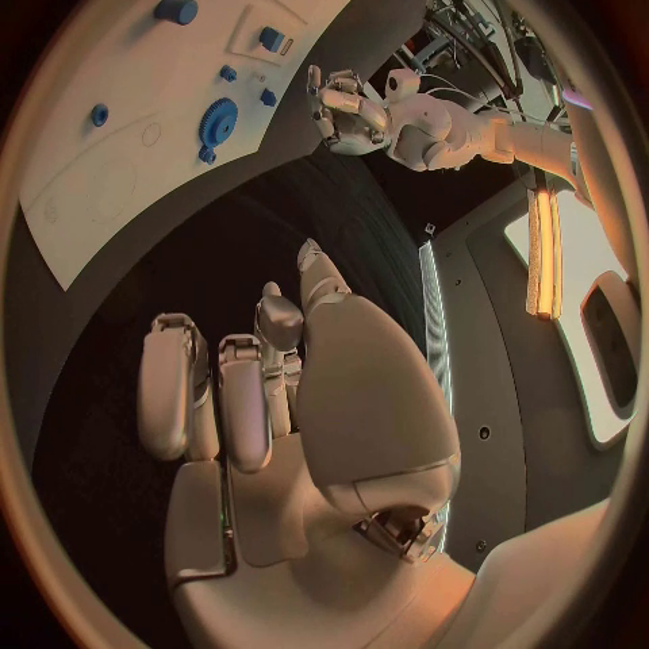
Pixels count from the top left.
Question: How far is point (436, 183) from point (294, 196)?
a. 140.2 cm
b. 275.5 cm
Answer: b

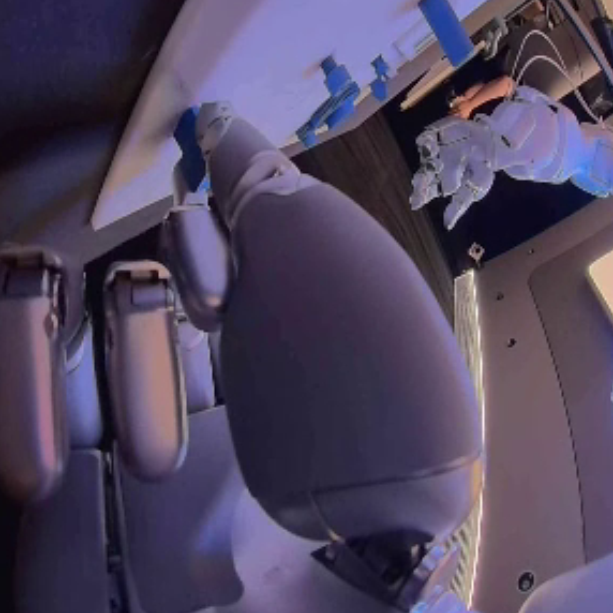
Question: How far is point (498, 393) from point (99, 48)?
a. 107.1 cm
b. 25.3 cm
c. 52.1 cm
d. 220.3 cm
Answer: d

